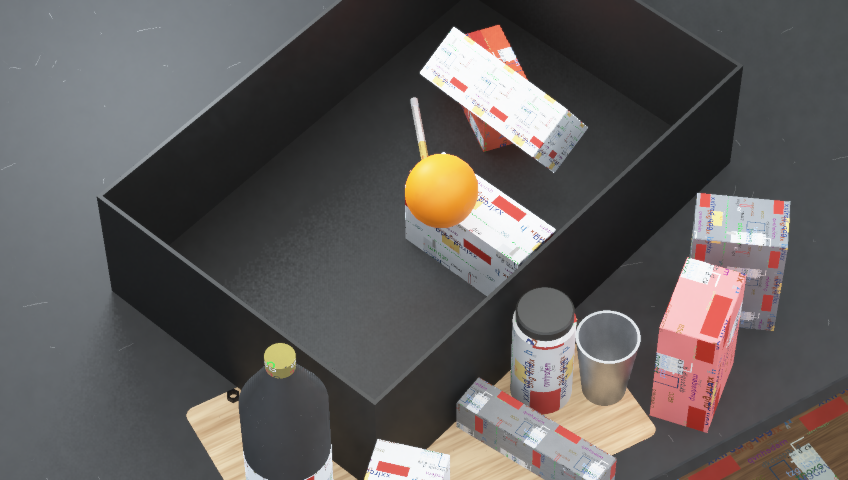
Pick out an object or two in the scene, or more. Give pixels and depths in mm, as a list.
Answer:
- jar (543, 349): 2806 mm

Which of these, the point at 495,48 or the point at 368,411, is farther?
the point at 495,48

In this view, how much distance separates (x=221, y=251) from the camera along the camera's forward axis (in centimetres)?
303.9

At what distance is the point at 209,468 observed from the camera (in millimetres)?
2870

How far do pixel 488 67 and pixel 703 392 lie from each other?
0.435 m

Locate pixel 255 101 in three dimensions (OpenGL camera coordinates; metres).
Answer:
(-0.187, 0.154, -3.018)

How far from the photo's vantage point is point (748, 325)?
9.749ft

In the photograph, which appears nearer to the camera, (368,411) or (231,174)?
(368,411)

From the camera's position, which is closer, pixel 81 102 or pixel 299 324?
pixel 299 324

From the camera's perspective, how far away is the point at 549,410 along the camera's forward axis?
9.507 feet

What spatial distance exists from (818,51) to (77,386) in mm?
969

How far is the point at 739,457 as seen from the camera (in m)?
3.886

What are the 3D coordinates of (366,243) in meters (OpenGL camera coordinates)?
(-0.065, -0.004, -3.045)

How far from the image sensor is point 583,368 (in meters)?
2.870

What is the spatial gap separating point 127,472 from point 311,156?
0.464 meters

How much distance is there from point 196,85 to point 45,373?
1.424 ft

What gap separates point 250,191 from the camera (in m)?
3.091

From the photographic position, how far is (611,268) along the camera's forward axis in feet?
9.878
